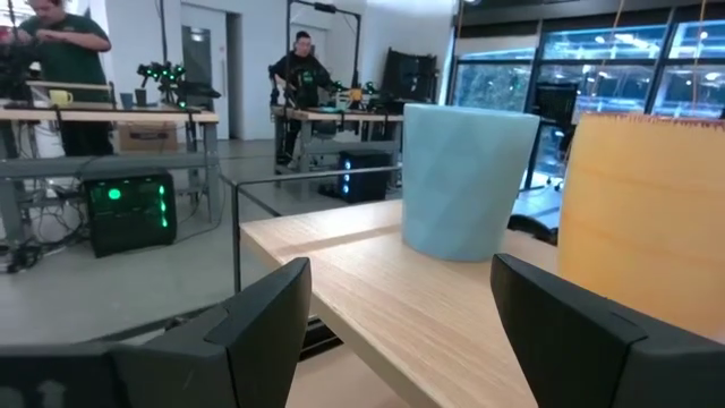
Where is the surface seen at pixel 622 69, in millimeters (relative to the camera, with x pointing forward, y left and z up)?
(3892, -2748, 1477)

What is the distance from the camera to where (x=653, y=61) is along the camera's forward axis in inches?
145.55

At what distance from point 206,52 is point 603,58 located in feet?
14.846

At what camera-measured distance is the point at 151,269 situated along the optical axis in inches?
86.16

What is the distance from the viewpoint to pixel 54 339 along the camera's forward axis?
62.23 inches

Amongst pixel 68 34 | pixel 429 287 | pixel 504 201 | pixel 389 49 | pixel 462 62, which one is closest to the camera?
pixel 429 287

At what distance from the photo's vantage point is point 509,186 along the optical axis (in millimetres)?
235

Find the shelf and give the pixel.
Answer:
(385, 285)

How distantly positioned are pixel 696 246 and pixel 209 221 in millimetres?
3130

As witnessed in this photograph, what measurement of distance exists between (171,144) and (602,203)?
2949 millimetres

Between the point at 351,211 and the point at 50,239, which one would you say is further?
the point at 50,239

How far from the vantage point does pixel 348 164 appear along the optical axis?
329.9 centimetres

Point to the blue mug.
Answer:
(467, 183)

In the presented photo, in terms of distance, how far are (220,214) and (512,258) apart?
3093mm

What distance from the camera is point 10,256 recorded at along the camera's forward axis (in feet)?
7.098

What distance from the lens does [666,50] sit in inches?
142.14

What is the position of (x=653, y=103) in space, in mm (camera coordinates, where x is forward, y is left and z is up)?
(3746, -2961, 1071)

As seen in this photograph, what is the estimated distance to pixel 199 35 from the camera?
13.978ft

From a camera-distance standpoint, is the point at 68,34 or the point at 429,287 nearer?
the point at 429,287
